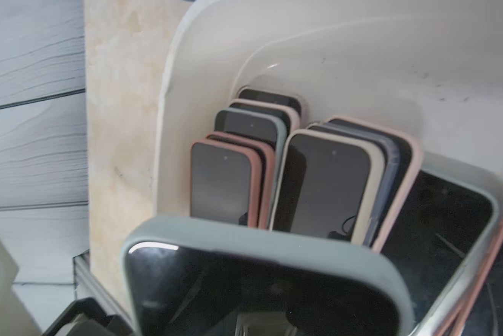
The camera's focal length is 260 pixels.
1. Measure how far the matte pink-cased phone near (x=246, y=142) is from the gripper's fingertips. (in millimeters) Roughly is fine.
130 mm
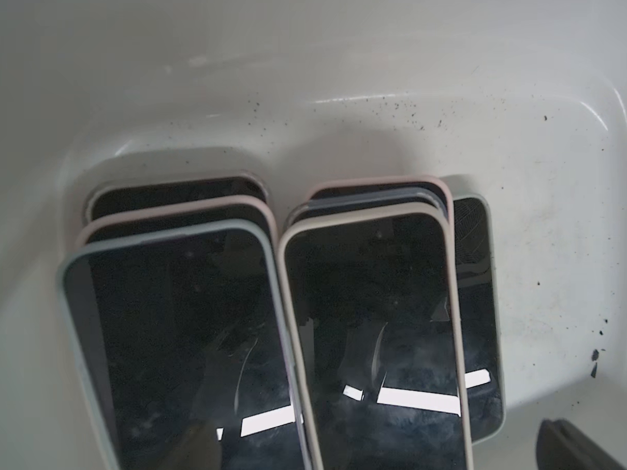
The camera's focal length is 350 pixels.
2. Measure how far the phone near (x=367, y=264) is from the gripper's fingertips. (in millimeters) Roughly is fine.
65 mm
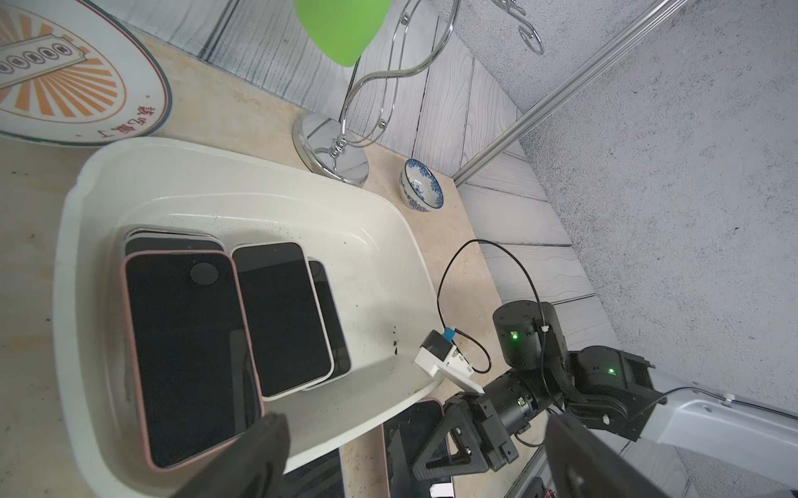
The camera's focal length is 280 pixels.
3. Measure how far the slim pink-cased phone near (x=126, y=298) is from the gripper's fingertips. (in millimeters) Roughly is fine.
220 mm
